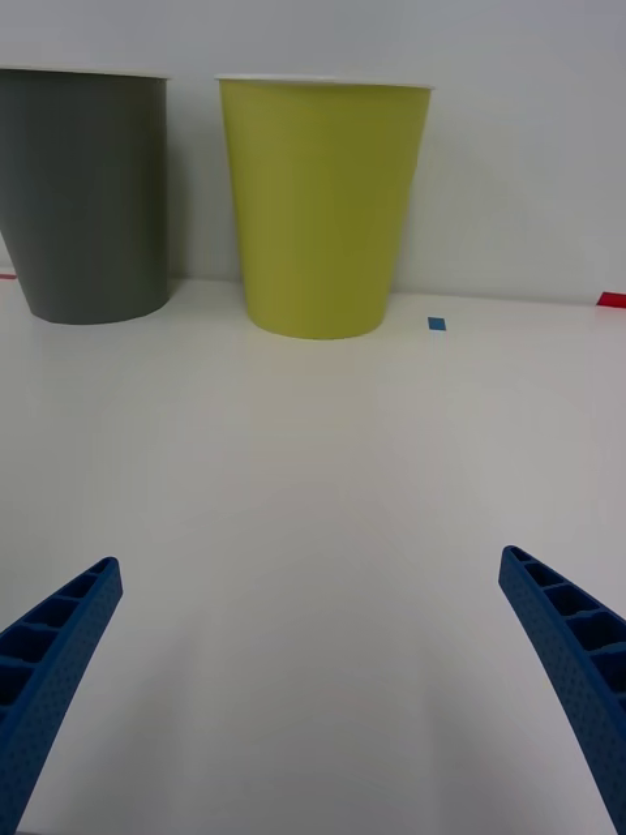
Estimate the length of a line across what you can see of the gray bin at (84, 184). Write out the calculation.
Physical span: about 23.0 cm
Opposite edges: (82, 73), (84, 322)
Apparent span = sqrt((84 - 82)^2 + (322 - 73)^2) = 249 px
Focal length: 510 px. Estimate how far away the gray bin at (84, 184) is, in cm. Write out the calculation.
Depth = focal length * physical span / apparent span = 510 * 23.0 / 249 = 47.1 cm
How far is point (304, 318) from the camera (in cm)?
52.9
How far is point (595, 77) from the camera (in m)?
0.55
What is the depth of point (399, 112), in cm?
43.2
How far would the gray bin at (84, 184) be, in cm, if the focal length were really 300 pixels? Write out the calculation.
Depth = focal length * physical span / apparent span = 300 * 23.0 / 249 = 27.7 cm
